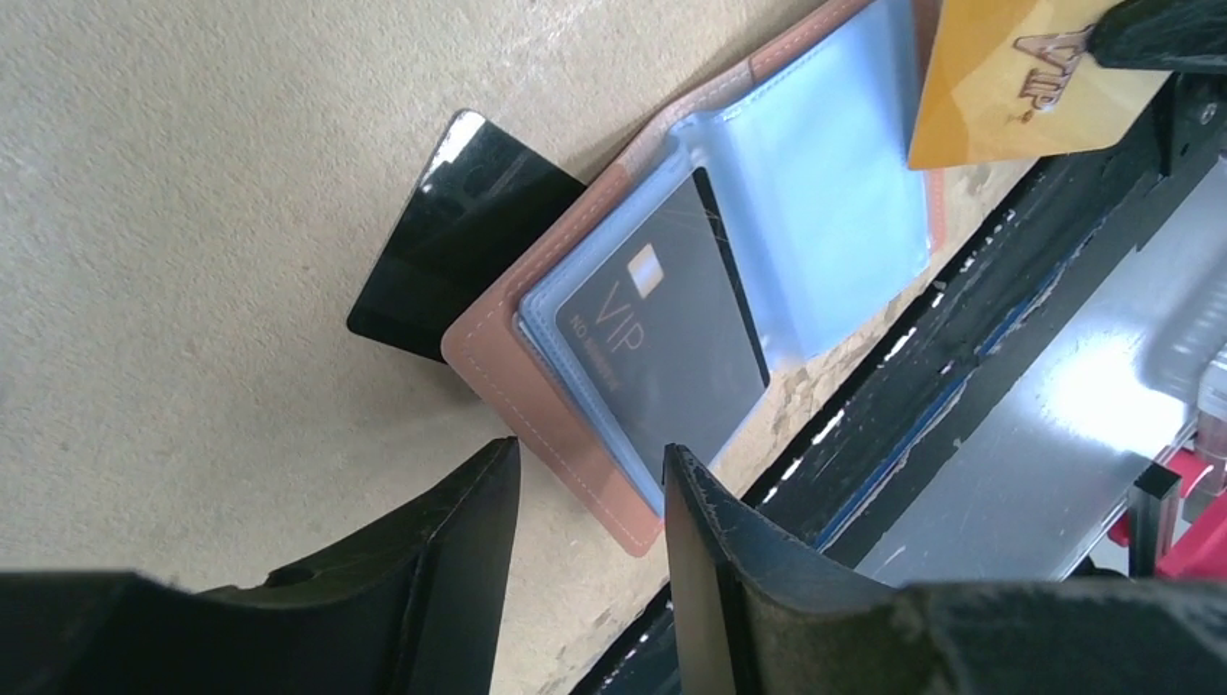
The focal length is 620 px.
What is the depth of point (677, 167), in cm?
14.2
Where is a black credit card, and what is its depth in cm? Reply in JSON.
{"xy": [492, 196], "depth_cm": 13.7}
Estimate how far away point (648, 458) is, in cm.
16.6
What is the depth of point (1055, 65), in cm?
14.1
